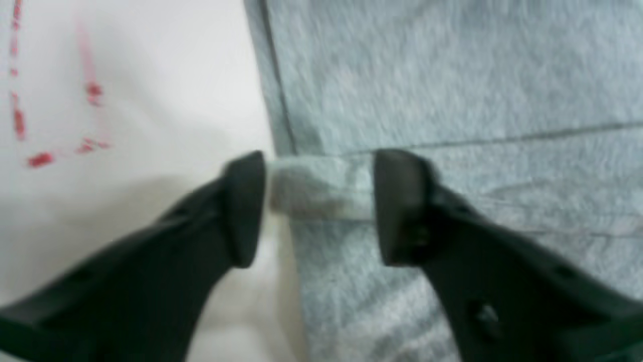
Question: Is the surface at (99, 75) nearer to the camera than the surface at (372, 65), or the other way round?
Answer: the surface at (372, 65)

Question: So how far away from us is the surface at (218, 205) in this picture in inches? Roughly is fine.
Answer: about 3 in

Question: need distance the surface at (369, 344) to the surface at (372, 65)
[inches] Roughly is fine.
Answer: about 7 in

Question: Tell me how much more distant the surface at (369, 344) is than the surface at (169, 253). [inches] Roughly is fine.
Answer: about 4 in

